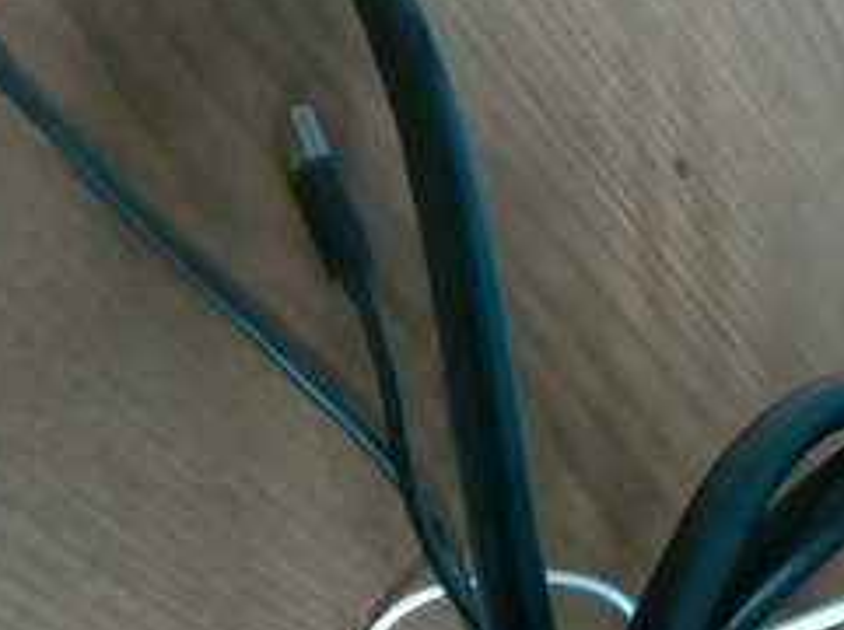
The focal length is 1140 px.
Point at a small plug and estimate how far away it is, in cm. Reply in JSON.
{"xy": [313, 176], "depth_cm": 27.2}
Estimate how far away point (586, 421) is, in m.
0.332
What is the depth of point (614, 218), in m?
0.341
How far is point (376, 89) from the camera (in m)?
0.288
